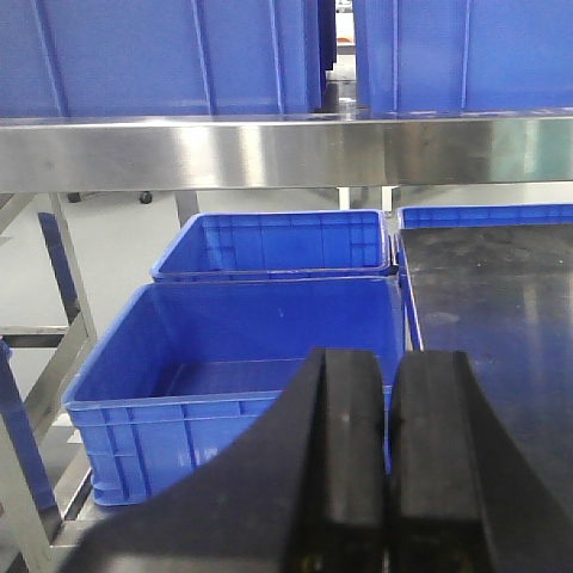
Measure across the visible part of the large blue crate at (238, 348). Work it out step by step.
True size ≈ 53.7 cm
Edges: (75, 425), (386, 279)
Apparent size = √((386 − 75)² + (425 − 279)²) = 344 px
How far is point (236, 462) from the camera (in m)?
0.077
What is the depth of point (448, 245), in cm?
52.8
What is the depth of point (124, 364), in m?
0.905
